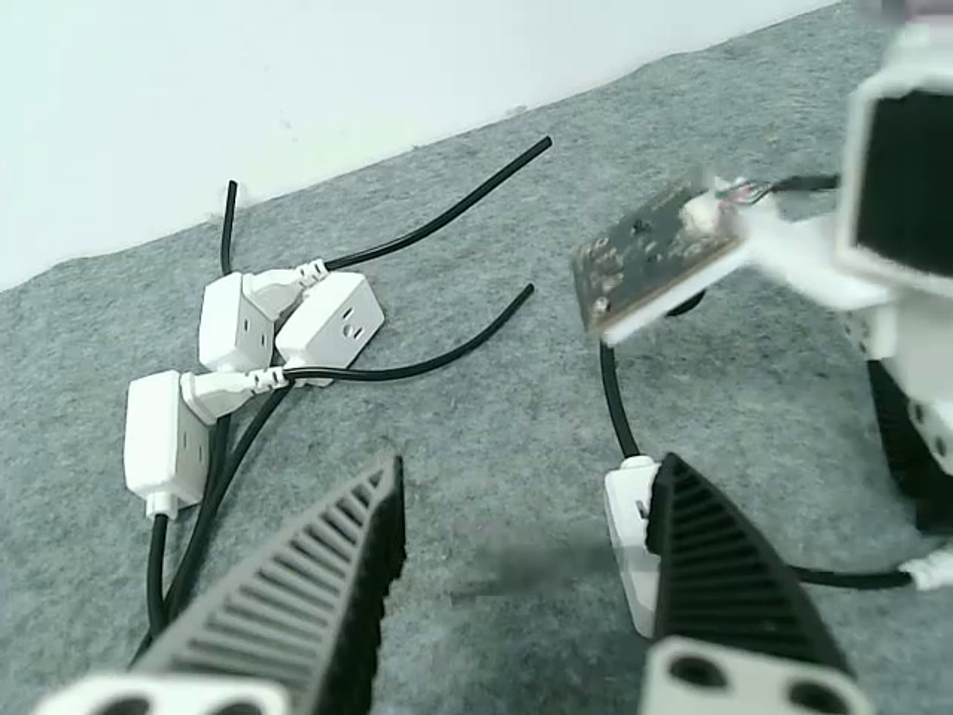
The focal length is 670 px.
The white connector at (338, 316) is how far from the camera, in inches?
11.5 inches
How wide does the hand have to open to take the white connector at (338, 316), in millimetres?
33 millimetres
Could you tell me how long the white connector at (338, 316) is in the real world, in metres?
0.050 metres
